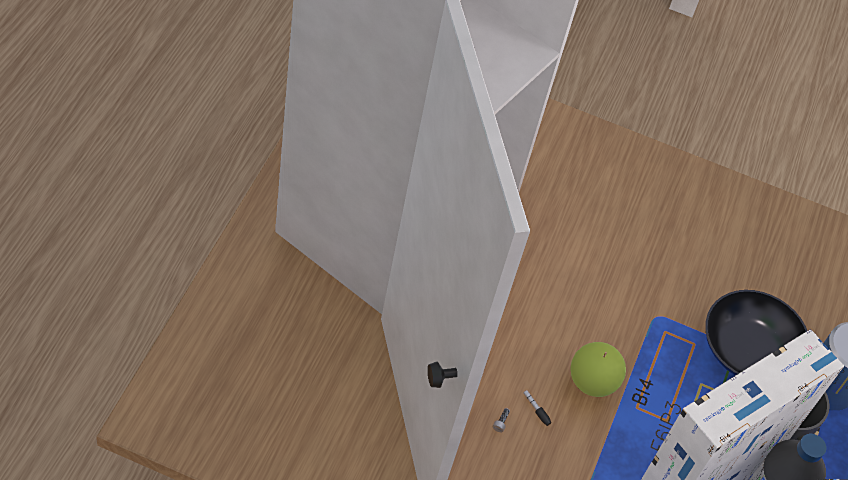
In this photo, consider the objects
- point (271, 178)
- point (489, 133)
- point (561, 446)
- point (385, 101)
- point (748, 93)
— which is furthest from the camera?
point (748, 93)

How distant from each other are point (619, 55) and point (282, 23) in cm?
76.4

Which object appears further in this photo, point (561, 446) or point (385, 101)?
point (561, 446)

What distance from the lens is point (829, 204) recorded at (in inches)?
120.74

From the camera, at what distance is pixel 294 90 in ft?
5.46

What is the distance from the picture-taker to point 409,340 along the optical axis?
1.69 meters

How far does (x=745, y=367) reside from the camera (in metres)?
1.88

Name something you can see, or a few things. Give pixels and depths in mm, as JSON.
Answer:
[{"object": "plug", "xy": [538, 409], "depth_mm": 1798}]

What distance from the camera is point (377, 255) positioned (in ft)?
5.82

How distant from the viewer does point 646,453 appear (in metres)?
1.79

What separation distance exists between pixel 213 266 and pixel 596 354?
51.1cm

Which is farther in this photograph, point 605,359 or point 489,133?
point 605,359

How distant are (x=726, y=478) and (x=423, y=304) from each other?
41.1 centimetres

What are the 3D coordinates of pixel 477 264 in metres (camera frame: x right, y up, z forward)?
(0.051, -0.023, 1.356)

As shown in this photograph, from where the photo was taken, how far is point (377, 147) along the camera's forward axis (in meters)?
1.62

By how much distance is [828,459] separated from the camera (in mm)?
1823

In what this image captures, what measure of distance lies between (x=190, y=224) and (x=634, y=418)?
1.27 m

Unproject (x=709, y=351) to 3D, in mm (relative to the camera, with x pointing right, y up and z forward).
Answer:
(379, -148, 1893)
